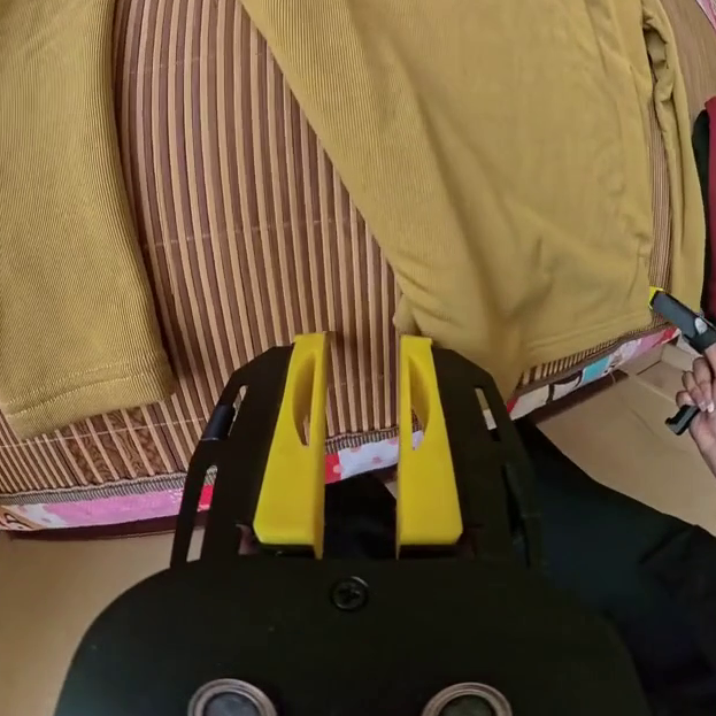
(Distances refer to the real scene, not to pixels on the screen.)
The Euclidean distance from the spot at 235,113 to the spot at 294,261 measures 0.086 meters.
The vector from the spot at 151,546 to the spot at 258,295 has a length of 1.361 meters.
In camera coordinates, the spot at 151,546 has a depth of 0.995 meters.
